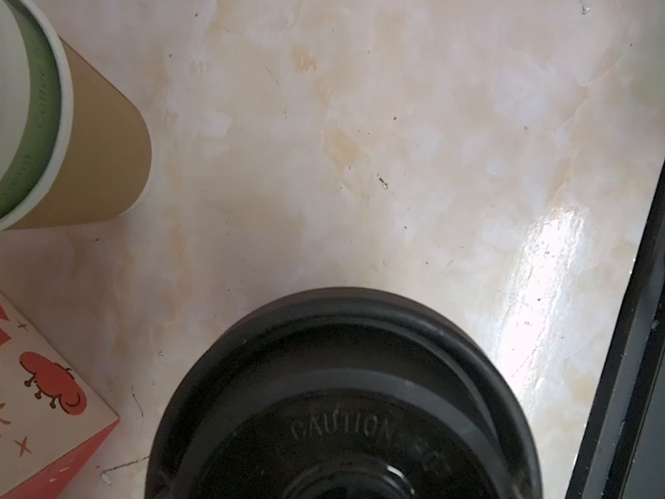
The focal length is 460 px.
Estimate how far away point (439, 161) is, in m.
0.24
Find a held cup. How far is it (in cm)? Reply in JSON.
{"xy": [340, 363], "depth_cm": 8.5}
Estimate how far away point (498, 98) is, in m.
0.23
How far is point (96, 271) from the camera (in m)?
0.25
